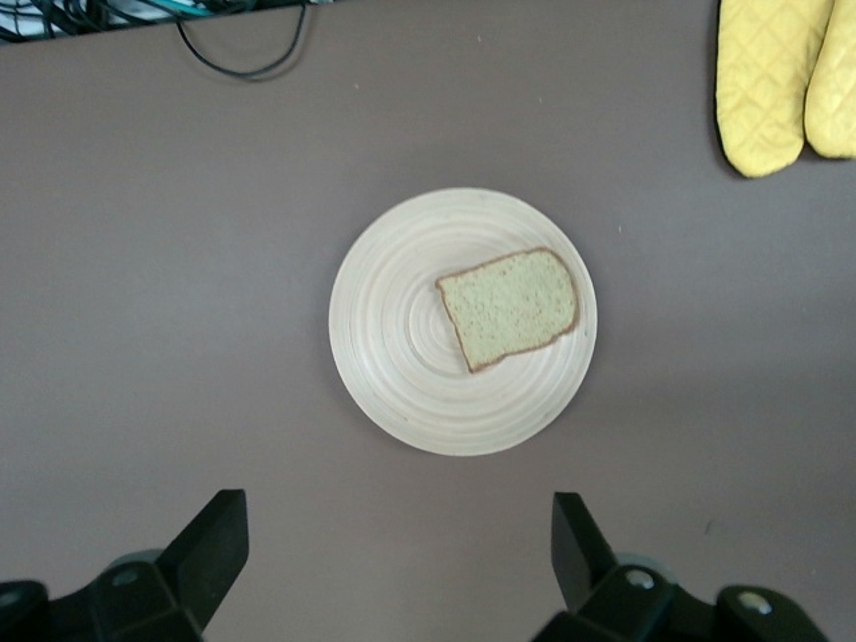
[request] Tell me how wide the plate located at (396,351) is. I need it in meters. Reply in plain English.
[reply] The real width of the plate located at (396,351) is roughly 0.309m.
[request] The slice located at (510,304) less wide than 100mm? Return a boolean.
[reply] false
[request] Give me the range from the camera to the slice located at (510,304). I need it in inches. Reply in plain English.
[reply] Looking through the camera, the slice located at (510,304) is about 23.2in away.
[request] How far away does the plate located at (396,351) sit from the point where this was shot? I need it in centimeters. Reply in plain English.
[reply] The camera is separated from the plate located at (396,351) by 61.7cm.
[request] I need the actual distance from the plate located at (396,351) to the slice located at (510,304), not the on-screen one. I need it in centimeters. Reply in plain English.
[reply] Taking depth into account, the plate located at (396,351) and the slice located at (510,304) are 14.4cm apart.
